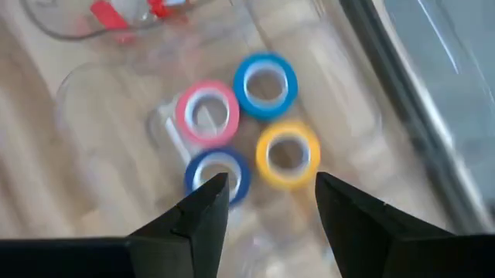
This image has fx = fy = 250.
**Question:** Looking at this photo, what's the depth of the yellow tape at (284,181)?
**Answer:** Its depth is about 23.7 cm.

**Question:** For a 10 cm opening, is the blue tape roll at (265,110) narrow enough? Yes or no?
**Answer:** Yes

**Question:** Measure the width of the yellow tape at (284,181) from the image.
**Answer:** My estimate is 6.1 cm.

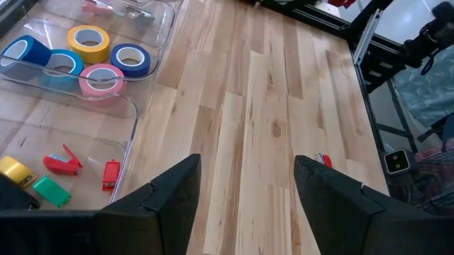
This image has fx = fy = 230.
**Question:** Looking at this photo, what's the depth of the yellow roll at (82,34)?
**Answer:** Its depth is about 37.4 cm.

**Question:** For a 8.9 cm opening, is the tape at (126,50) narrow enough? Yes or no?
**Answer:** Yes

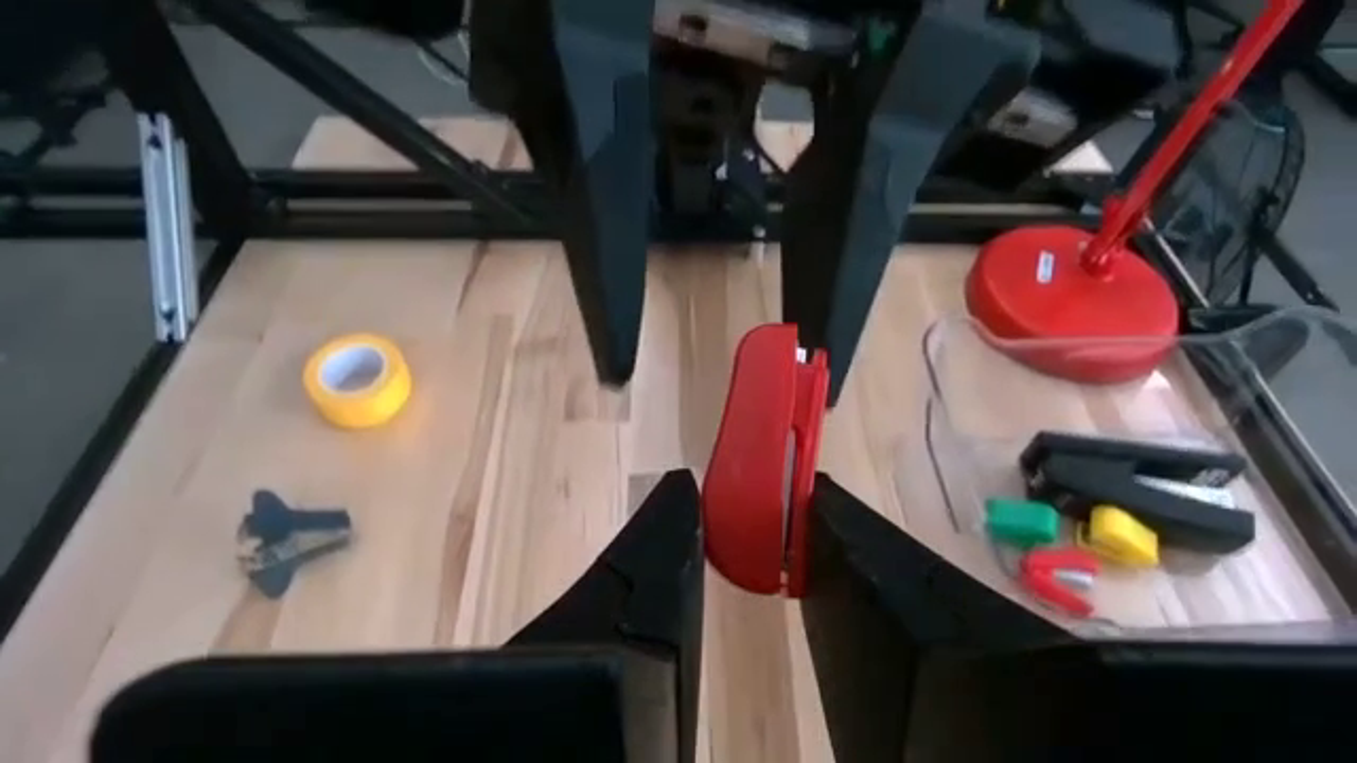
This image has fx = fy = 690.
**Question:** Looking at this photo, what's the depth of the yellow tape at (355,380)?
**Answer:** Its depth is about 45.9 cm.

